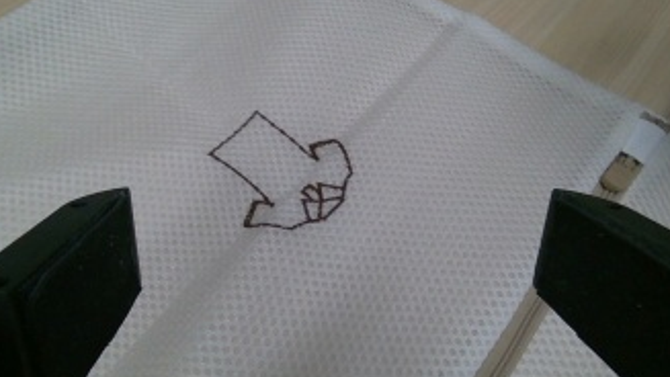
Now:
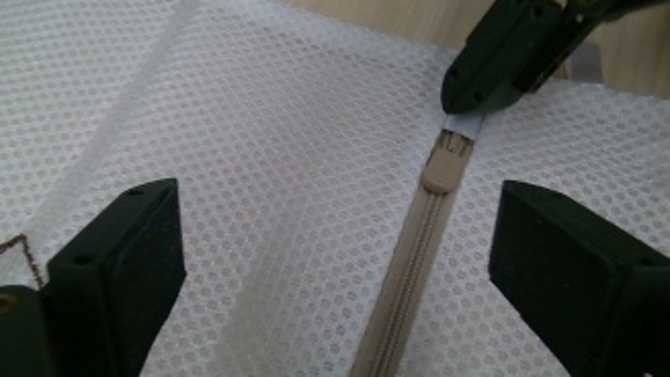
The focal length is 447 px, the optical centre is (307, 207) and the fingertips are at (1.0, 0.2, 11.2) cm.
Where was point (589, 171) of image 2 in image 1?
out of view
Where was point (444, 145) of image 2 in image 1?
[620, 162]
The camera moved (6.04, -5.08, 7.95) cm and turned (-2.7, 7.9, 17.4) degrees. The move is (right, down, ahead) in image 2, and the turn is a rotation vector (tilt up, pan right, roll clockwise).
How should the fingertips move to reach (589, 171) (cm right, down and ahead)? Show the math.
Match in image 1: out of view, so can't triangulate
Depth ≈ 14.6 cm
Right of the camera = (x - centre x) * depth / focal length = (589 - 307) * 14.6 / 447 = 9.2 cm
Down from the camera = (y - centre y) * depth / focal length = (171 - 207) * 14.6 / 447 = -1.2 cm
From the fingertips = (right, down, depth) - fingertips = (9.2, -1.2, 14.6) - (1.0, 0.2, 11.2) = (8.2, -1.4, 3.4) cm
Between the fingers? no
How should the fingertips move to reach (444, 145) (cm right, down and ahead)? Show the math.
Match in image 1: (620, 162)
Lens distortion: small
Without the rotation = (620, 162) rotated by (2.7, -7.9, -17.4) degrees = (511, 68)
Parallax in y = 68 - 145 = -77 px
Pixels from centre = 68 - 207 = -139 px
Depth = (focal length * move down - pixels from centre * move ahead) / parallax = (447 * (-5.08) - (-139) * 7.95) / (-77) = (-2270.76 - (-1105.05)) / (-77) = -1165.71 / (-77) = 15.1 cm
Right of the camera = (x - centre x) * depth / focal length = (444 - 307) * 15.1 / 447 = 4.6 cm
Down from the camera = (y - centre y) * depth / focal length = (145 - 207) * 15.1 / 447 = -2.1 cm
From the fingertips = (right, down, depth) - fingertips = (4.6, -2.1, 15.1) - (1.0, 0.2, 11.2) = (3.6, -2.3, 3.9) cm
Between the fingers? no
